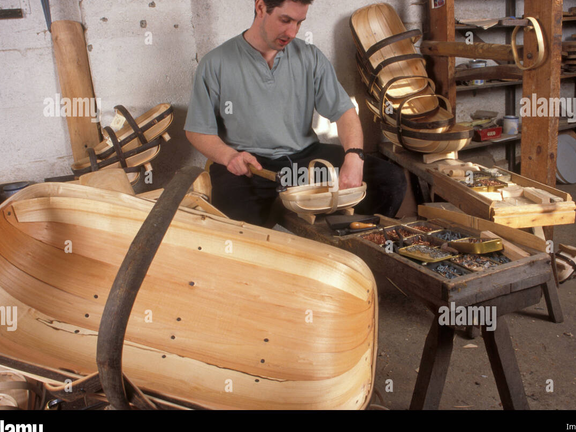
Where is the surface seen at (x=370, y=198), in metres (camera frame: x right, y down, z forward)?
(0.52, -0.11, 3.09)

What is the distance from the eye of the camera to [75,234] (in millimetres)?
1474

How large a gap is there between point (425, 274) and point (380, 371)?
0.87 m

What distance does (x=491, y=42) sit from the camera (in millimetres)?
4887

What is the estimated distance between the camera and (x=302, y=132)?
126 inches

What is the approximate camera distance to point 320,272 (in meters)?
1.32

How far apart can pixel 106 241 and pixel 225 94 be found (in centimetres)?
176

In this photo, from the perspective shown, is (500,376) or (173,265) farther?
(500,376)

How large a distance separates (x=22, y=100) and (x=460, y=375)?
2.91m

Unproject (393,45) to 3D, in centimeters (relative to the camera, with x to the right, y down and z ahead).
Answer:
(86, -138, 394)

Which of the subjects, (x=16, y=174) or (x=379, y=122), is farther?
(x=379, y=122)

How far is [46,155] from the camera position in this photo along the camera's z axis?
3.16 m

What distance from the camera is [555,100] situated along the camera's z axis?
2852 millimetres

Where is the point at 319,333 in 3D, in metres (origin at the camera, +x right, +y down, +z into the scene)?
(0.09, 0.32, 1.37)

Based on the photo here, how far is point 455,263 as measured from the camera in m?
1.83

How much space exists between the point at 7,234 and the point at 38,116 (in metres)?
1.89

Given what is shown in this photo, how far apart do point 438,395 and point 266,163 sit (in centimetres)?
170

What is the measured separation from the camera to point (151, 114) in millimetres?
3042

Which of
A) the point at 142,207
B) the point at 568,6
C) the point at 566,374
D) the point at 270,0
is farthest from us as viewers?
the point at 568,6

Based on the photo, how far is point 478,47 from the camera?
3.20 meters

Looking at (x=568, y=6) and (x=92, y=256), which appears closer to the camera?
(x=92, y=256)

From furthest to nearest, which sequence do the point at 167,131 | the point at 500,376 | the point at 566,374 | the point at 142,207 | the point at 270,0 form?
the point at 167,131 → the point at 270,0 → the point at 566,374 → the point at 500,376 → the point at 142,207

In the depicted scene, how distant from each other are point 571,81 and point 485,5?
1.62m
